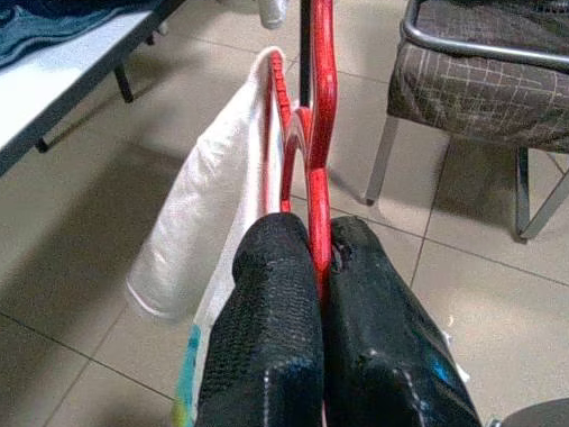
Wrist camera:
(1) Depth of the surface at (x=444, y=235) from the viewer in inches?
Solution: Approx. 44.8 inches.
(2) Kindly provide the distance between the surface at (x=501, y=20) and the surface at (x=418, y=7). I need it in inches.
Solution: Approx. 6.6 inches.
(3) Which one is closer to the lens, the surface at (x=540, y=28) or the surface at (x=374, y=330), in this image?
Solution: The surface at (x=374, y=330).
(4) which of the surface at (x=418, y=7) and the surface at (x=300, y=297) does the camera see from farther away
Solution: The surface at (x=418, y=7).
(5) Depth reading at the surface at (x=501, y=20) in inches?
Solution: Approx. 36.3 inches.
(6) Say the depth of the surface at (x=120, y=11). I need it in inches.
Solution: Approx. 15.0 inches.
